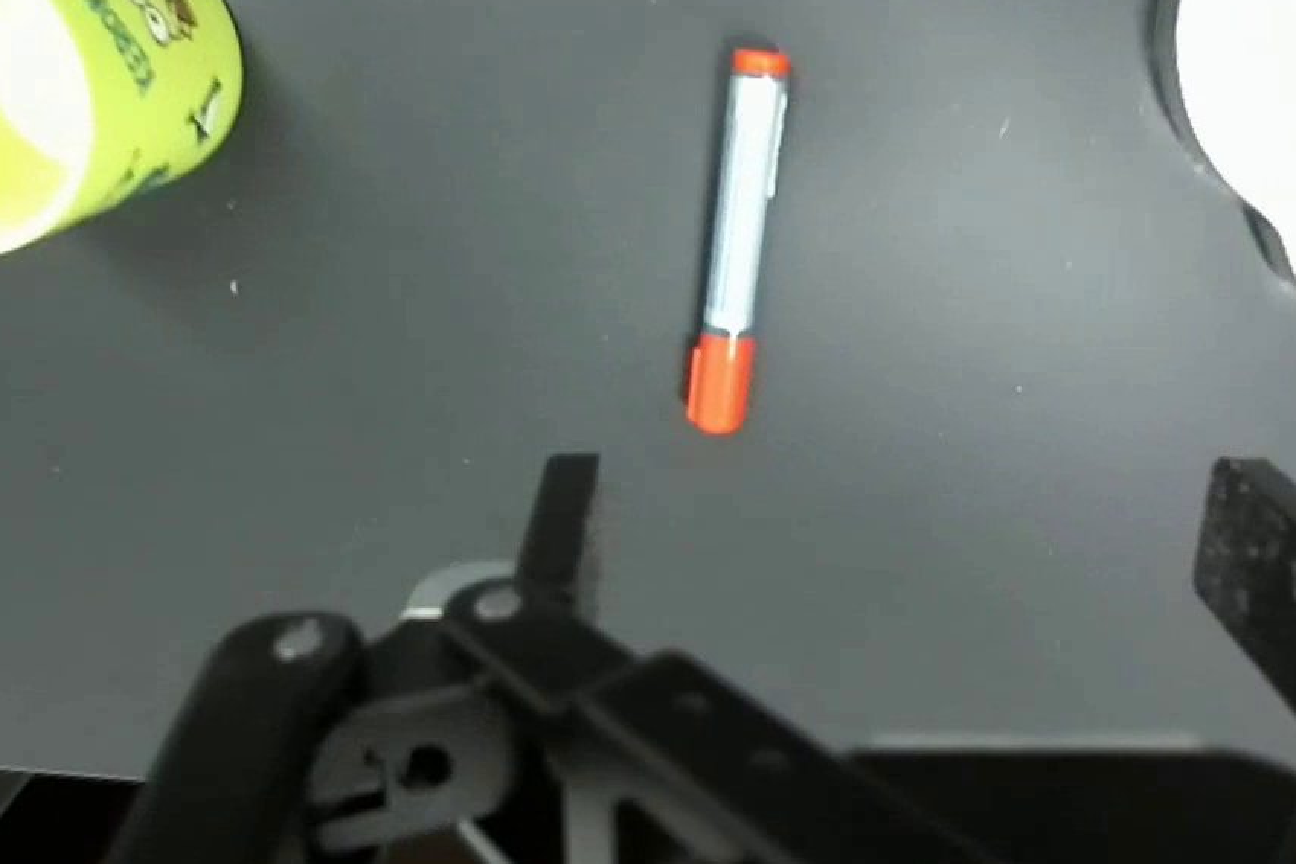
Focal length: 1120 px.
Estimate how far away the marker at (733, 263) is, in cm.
37.7
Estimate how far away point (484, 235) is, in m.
0.382
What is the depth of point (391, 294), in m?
0.390
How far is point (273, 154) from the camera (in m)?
0.374
